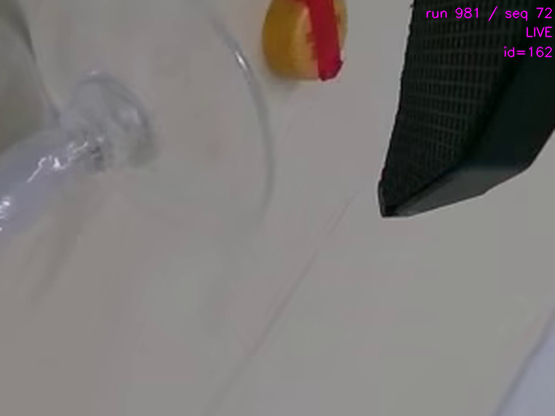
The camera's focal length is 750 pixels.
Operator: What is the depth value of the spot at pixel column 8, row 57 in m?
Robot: About 0.173 m.
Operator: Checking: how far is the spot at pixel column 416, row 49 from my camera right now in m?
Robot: About 0.090 m.
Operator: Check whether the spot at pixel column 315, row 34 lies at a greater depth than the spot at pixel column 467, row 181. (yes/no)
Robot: Yes.
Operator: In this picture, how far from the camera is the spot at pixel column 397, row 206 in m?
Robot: About 0.100 m.
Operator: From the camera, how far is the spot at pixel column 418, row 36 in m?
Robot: About 0.089 m.
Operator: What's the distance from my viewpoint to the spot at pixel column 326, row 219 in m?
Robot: About 0.317 m.
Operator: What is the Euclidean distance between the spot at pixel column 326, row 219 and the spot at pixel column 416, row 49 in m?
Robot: About 0.229 m.
